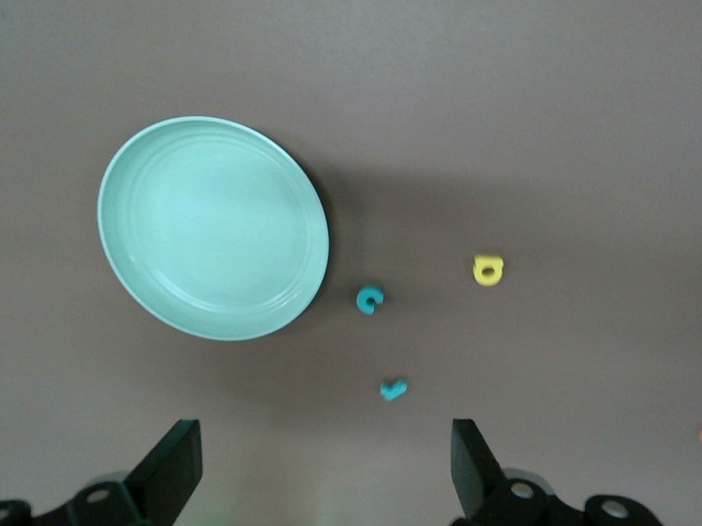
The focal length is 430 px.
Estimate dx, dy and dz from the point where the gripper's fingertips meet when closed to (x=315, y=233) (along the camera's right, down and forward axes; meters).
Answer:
(-0.023, -0.091, 0.200)

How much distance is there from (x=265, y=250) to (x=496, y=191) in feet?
0.675

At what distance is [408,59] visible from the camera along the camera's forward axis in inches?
12.59

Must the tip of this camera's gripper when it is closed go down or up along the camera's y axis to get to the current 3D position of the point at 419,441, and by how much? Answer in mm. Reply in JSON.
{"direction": "down", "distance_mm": 127}

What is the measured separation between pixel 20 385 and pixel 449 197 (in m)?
0.502

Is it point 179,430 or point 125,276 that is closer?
point 179,430

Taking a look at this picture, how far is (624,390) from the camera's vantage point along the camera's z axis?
420 mm

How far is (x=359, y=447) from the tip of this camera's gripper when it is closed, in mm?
337

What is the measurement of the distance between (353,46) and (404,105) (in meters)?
0.058

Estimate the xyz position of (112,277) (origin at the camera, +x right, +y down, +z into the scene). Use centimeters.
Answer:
(-23.4, 1.0, 40.9)

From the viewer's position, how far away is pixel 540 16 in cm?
30.4

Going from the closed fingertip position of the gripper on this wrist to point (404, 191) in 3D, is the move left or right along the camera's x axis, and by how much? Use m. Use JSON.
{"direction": "right", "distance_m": 0.052}

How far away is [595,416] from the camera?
43.5cm

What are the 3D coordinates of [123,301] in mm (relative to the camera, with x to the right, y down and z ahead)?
(-229, 34, 419)

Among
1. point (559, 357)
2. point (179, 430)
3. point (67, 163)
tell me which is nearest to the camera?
point (179, 430)

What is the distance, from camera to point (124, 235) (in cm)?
37.6

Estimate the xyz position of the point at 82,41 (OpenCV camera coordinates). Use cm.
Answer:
(-21.2, -17.8, 33.0)

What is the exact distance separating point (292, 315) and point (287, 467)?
22.1 cm

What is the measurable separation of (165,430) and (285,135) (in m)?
0.361

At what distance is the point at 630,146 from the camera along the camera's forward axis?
1.091 ft

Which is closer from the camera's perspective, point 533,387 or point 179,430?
point 179,430

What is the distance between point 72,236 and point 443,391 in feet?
1.279

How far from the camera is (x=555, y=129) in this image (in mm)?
332

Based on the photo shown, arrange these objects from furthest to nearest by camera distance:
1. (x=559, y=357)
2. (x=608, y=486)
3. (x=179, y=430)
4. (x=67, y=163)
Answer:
1. (x=608, y=486)
2. (x=559, y=357)
3. (x=67, y=163)
4. (x=179, y=430)

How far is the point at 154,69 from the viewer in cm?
33.4

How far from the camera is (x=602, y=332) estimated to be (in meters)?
0.397
